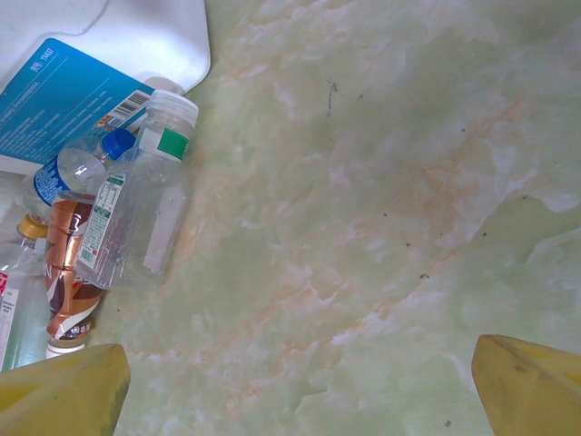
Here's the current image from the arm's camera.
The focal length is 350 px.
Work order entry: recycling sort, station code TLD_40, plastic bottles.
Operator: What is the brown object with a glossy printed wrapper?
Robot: It is a bottle.
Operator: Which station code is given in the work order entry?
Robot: TLD_40
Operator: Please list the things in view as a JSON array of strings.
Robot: ["white container with a blue label", "clear bottle with a white cap", "clear bottle with a blue cap", "brown bottle", "bottle with a yellow-brown cap", "marbled green surface", "yellow gripper fingers"]
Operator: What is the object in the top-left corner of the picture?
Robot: It is a white plastic container with a blue label.
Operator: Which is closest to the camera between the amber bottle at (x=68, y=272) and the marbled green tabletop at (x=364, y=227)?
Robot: The marbled green tabletop.
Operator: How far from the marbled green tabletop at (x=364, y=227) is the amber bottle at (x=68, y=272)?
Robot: 10.4 in.
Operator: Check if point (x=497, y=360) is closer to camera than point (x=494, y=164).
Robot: Yes.
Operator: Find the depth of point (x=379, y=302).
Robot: 7.9 in.
